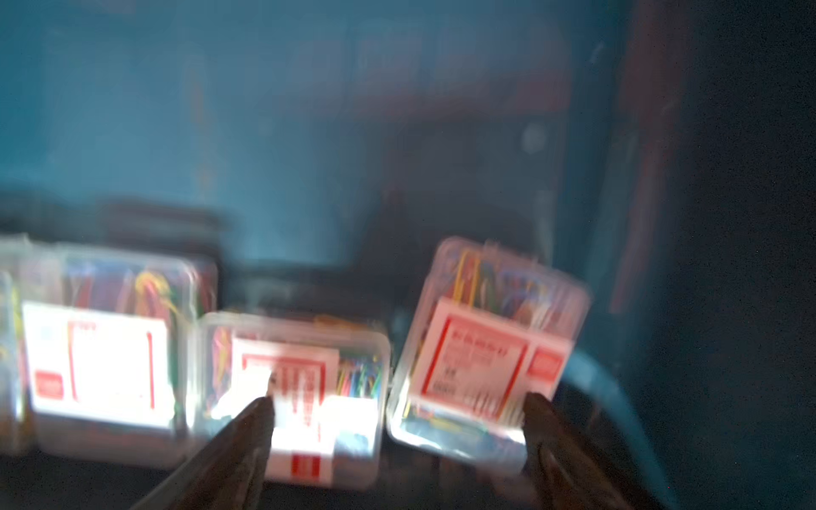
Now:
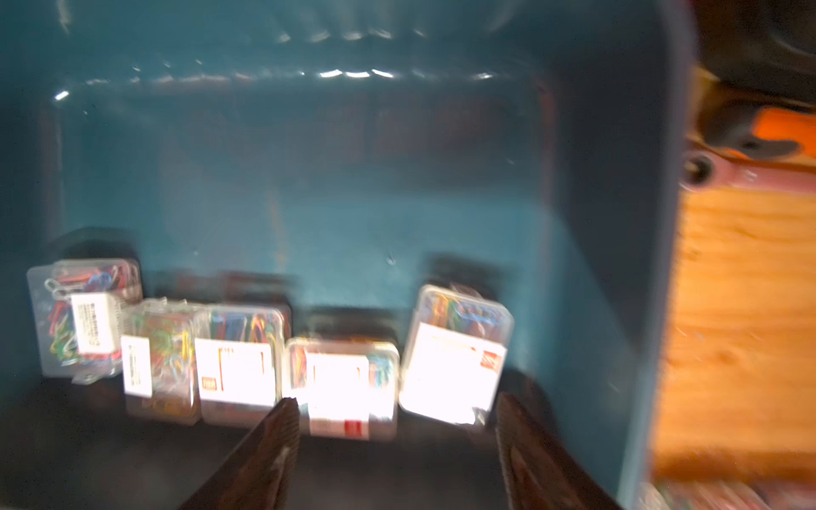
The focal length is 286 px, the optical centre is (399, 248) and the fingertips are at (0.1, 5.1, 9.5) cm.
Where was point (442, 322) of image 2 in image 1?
[470, 297]
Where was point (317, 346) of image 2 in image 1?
[256, 328]
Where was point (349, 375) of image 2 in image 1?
[306, 377]
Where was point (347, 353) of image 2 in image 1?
[304, 341]
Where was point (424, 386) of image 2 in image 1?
[431, 401]
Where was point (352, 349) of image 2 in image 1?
[314, 336]
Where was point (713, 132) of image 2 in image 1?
out of view
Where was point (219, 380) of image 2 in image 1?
[69, 378]
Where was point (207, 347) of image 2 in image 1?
[45, 319]
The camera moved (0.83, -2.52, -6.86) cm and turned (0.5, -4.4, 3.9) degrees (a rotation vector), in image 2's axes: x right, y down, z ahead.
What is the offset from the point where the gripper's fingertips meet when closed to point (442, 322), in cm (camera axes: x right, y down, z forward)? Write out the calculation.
Same point in image 1: (470, 297)
Lens distortion: small
With the camera's turn undone = (470, 297) rotated by (-0.5, 4.4, -3.9) degrees = (497, 295)
Shift in x = 497 - 442 = 55 px
Pixels from centre = 497 - 399 = 98 px
Depth = (focal length · move right - pixels from centre · move ahead) / shift = (286 · 0.83 - 98 · (-6.86)) / 55 = (237.38 - (-672.28)) / 55 = 909.66 / 55 = 16.5 cm
Right of the camera ≈ 2.5 cm
Down from the camera ≈ 3.9 cm
From the fingertips = (right, down, depth) - fingertips = (2.5, 3.9, 16.5) - (0.1, 5.1, 9.5) = (2.4, -1.2, 7.0) cm
Between the fingers? no
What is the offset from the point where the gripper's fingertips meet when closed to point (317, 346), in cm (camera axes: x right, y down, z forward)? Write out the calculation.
Same point in image 1: (256, 328)
Lens distortion: small
With the camera's turn undone = (256, 328) rotated by (-0.5, 4.4, -3.9) degrees = (288, 336)
Shift in x = 288 - 317 = -29 px
Pixels from centre = 288 - 399 = -111 px
Depth = (focal length · move right - pixels from centre · move ahead) / shift = (286 · 0.83 - (-111) · (-6.86)) / (-29) = (237.38 - 761.46) / (-29) = -524.08 / (-29) = 18.1 cm
Right of the camera ≈ -5.2 cm
Down from the camera ≈ 5.8 cm
From the fingertips = (right, down, depth) - fingertips = (-5.2, 5.8, 18.1) - (0.1, 5.1, 9.5) = (-5.3, 0.7, 8.6) cm
Between the fingers? no
